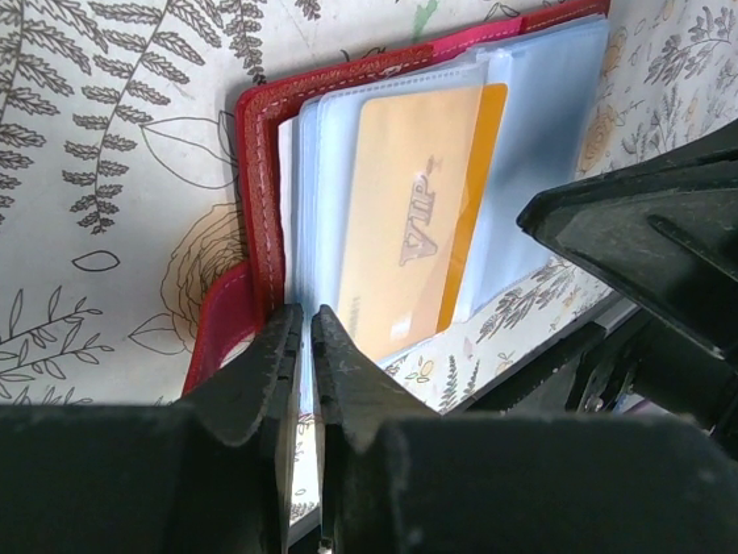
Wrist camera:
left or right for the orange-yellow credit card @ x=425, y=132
right
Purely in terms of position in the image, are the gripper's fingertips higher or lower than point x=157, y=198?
lower
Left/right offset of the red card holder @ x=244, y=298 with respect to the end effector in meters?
left by 0.014 m
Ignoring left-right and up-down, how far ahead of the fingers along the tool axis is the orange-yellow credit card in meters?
0.035 m
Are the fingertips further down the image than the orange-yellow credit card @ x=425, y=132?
yes
